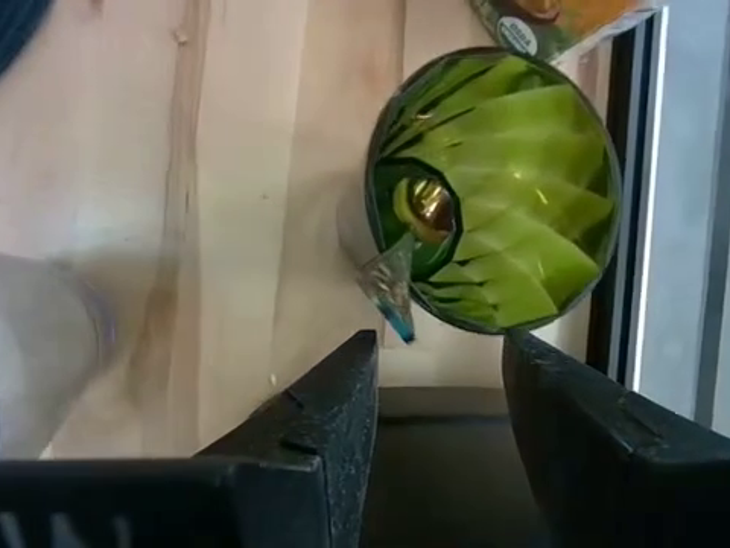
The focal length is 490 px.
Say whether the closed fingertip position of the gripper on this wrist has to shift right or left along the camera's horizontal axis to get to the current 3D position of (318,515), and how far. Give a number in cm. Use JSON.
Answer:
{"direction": "left", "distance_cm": 2.5}

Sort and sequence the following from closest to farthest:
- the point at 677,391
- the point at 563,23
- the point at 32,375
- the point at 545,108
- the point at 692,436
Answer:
the point at 692,436 < the point at 32,375 < the point at 545,108 < the point at 563,23 < the point at 677,391

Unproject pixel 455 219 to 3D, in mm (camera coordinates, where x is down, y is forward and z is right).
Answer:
(-19, 171, 32)

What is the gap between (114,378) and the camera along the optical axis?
235 mm

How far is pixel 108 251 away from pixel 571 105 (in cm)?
20.4

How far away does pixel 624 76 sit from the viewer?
29.0 centimetres

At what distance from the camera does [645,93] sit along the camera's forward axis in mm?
289

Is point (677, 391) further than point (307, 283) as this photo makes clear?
Yes

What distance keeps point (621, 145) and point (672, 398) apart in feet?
4.509

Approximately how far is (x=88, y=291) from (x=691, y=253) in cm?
157.7

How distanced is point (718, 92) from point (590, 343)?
1.553 metres

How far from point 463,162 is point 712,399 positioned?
1.650 metres

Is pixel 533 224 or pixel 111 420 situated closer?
pixel 533 224

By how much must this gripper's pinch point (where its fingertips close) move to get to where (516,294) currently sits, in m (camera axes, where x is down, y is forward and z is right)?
(-0.011, 0.055, 0.031)

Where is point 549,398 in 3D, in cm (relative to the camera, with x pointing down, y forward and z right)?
(2.0, 7.7, 3.0)

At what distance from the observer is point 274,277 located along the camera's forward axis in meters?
0.251

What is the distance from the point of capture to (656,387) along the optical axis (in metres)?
1.342

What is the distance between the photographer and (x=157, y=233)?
0.239 meters

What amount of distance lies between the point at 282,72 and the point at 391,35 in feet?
0.207

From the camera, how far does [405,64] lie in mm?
266

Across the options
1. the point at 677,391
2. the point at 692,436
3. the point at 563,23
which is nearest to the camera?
the point at 692,436

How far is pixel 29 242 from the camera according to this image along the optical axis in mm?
228

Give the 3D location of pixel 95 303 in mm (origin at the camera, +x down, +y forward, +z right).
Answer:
(13, 222, -115)

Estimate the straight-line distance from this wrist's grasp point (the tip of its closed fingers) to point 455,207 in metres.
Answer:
0.076

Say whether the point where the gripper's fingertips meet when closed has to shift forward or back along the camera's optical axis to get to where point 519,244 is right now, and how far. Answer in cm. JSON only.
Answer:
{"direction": "forward", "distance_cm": 6.5}

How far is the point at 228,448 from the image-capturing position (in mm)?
63
